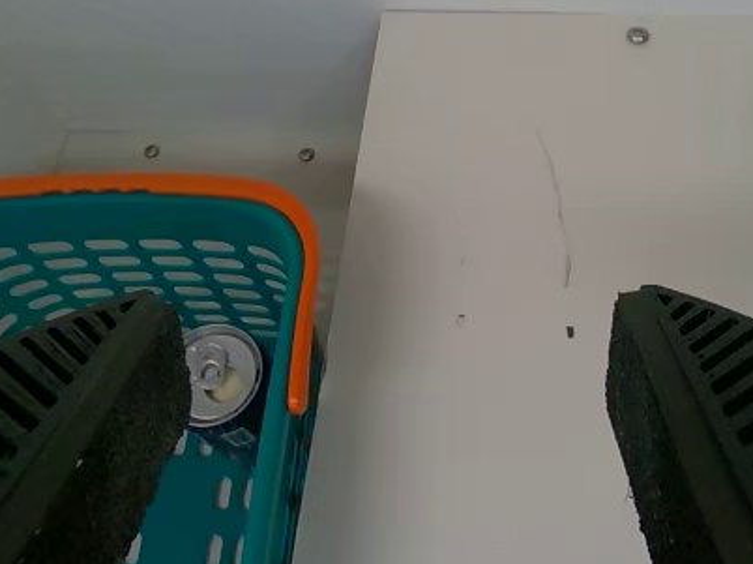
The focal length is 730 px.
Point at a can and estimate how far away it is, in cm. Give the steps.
Location: (223, 373)
Endpoints: (223, 326), (223, 450)
Size in pixels = 450 - 326 = 124 px
Real size ≈ 6.7 cm
Distance = focal length * real size / size in pixels = 730 * 6.7 / 124 = 39.4 cm
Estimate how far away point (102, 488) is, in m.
0.088
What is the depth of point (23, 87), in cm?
58.2
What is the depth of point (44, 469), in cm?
7.9
